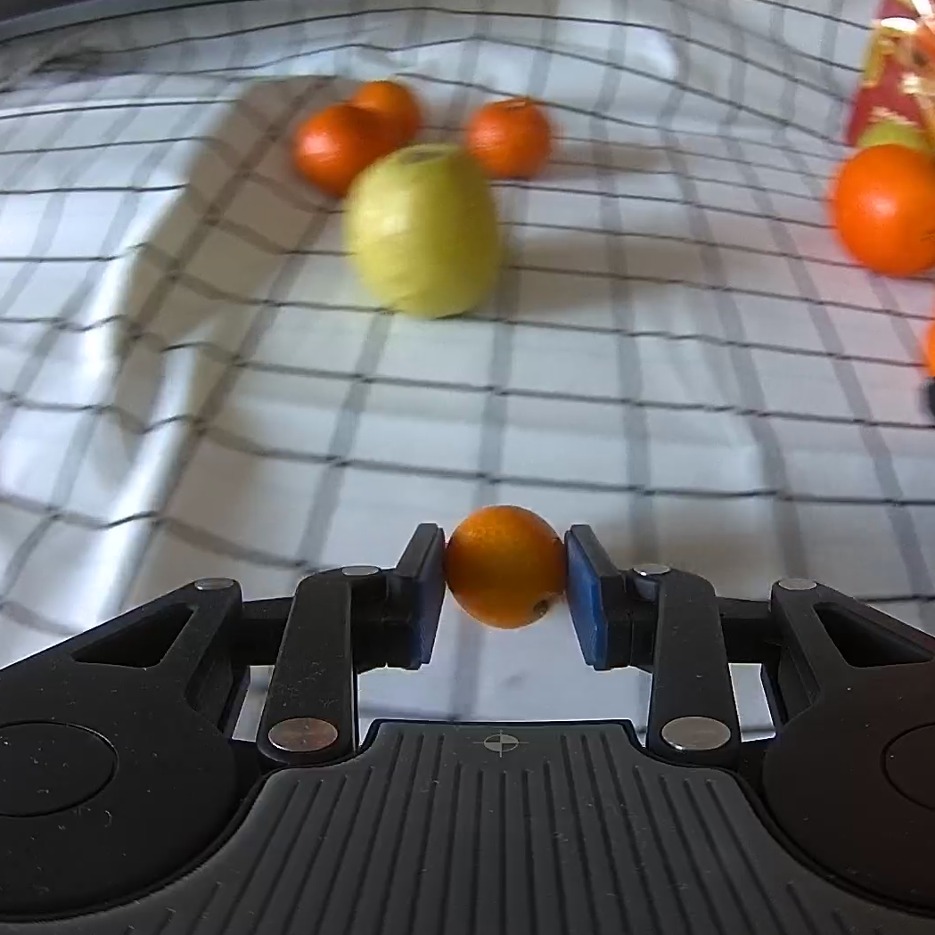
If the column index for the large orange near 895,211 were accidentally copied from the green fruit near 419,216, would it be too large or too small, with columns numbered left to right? Too small
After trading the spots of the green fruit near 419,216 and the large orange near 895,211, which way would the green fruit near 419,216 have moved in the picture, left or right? Right
